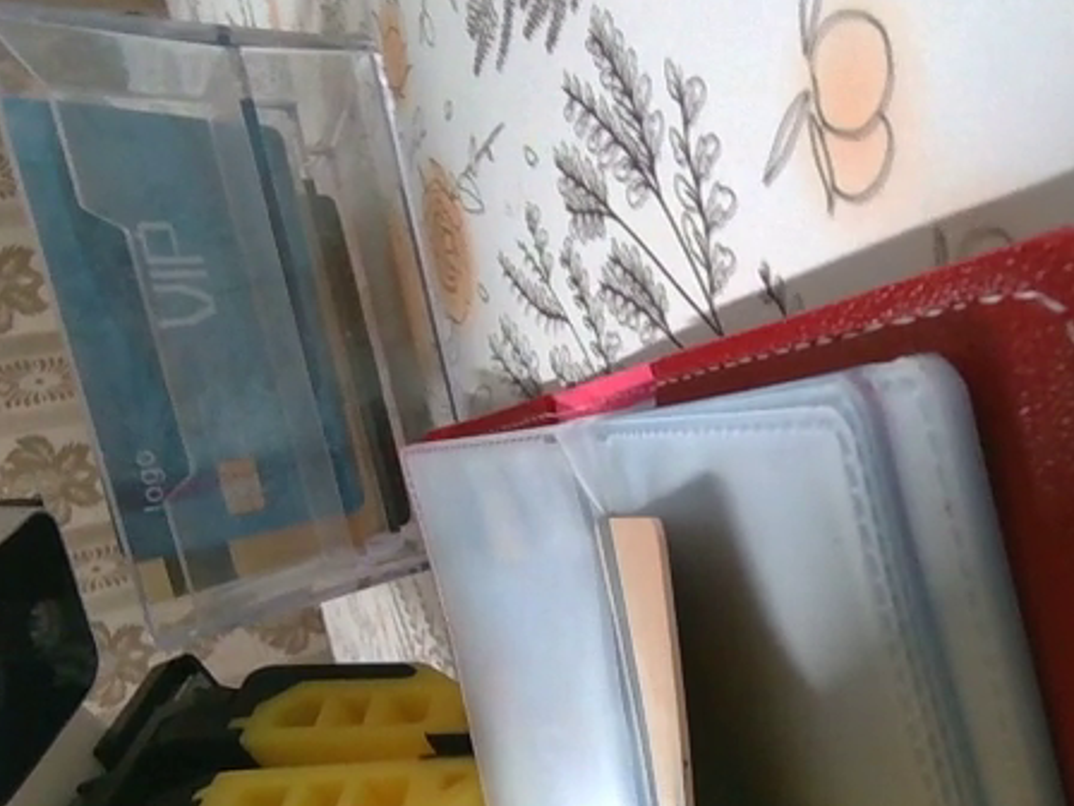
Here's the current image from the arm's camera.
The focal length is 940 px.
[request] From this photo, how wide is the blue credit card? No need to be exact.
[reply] 46 mm
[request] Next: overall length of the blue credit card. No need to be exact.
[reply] 80 mm
